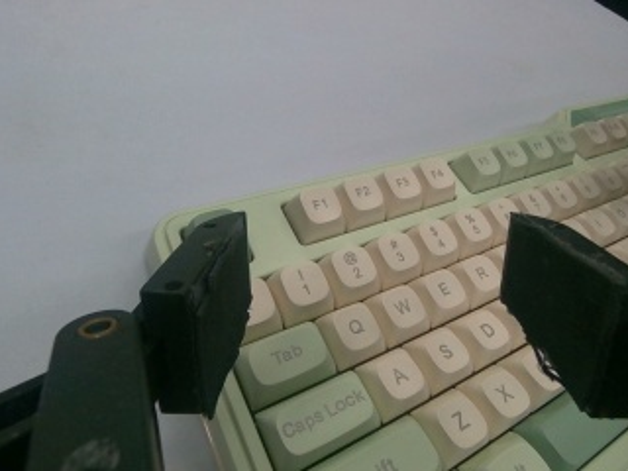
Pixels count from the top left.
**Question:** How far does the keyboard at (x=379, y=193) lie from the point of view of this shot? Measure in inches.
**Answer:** The range from the camera to the keyboard at (x=379, y=193) is 6.4 inches.

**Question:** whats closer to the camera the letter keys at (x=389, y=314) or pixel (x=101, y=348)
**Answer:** The letter keys at (x=389, y=314) and pixel (x=101, y=348) differ in depth, and the closer of them is pixel (x=101, y=348).

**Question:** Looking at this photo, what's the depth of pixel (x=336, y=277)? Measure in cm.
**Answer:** In this image, the depth of pixel (x=336, y=277) is roughly 14.0 centimeters.

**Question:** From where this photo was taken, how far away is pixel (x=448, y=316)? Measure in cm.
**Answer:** In camera coordinates, pixel (x=448, y=316) has a depth of 14.5 centimeters.

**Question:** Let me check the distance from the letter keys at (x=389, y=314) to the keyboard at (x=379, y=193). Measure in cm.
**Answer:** The real-world distance between the letter keys at (x=389, y=314) and the keyboard at (x=379, y=193) is approximately 4.9 centimeters.

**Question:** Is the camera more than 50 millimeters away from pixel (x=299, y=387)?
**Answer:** yes

